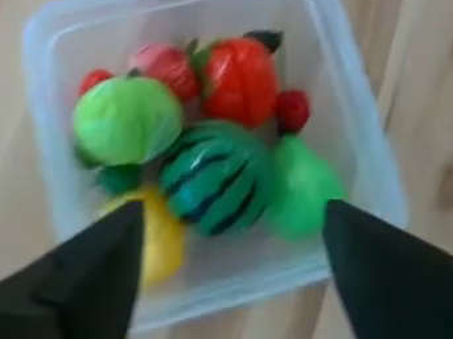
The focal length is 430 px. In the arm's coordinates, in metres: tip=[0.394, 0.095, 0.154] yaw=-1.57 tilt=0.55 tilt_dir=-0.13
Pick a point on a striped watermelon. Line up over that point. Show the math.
Striped watermelon: at (214, 170)
Going straight down, the gripper lands at: (208, 228)
Offset right in the picture ≈ 0.002 m
Offset up in the picture ≈ 0.029 m
Picture right, in the arm's axes = (cos(yaw), sin(yaw)) = (cos(-1.57), sin(-1.57)) = (0.001, -1.000)
Picture up, in the arm's axes = (-sin(yaw), cos(yaw)) = (1.000, 0.001)
Move = offset right · picture right + offset up · picture up = 0.002 · (0.001, -1.000) + 0.029 · (1.000, 0.001) = (0.029, -0.002) m
New position = tip + move = (0.394, 0.095) + (0.029, -0.002) = (0.423, 0.093) m
Length of the move = √(0.029² + (-0.002)²) = 0.029 m
Lined up already (within 0.02 m)? 0.029 ≥ 0.02, so no
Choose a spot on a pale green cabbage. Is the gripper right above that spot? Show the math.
Pale green cabbage: at (127, 122)
Going straight down, the gripper lands at: (208, 228)
Offset right in the picture ≈ -0.041 m
Offset up in the picture ≈ 0.050 m
Picture right, in the arm's axes = (cos(yaw), sin(yaw)) = (cos(-1.57), sin(-1.57)) = (0.001, -1.000)
Picture up, in the arm's axes = (-sin(yaw), cos(yaw)) = (1.000, 0.001)
Move = offset right · picture right + offset up · picture up = -0.041 · (0.001, -1.000) + 0.050 · (1.000, 0.001) = (0.050, 0.041) m
New position = tip + move = (0.394, 0.095) + (0.050, 0.041) = (0.444, 0.136) m
Length of the move = √(0.050² + 0.041²) = 0.065 m
Lined up (within 0.02 m)? 0.065 ≥ 0.02, so no
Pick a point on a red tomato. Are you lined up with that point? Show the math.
Red tomato: at (238, 81)
Going straight down, the gripper lands at: (208, 228)
Offset right in the picture ≈ 0.017 m
Offset up in the picture ≈ 0.080 m
Picture right, in the arm's axes = (cos(yaw), sin(yaw)) = (cos(-1.57), sin(-1.57)) = (0.001, -1.000)
Picture up, in the arm's axes = (-sin(yaw), cos(yaw)) = (1.000, 0.001)
Move = offset right · picture right + offset up · picture up = 0.017 · (0.001, -1.000) + 0.080 · (1.000, 0.001) = (0.080, -0.017) m
New position = tip + move = (0.394, 0.095) + (0.080, -0.017) = (0.474, 0.078) m
Length of the move = √(0.080² + (-0.017)²) = 0.082 m
Lined up (within 0.02 m)? 0.082 ≥ 0.02, so no
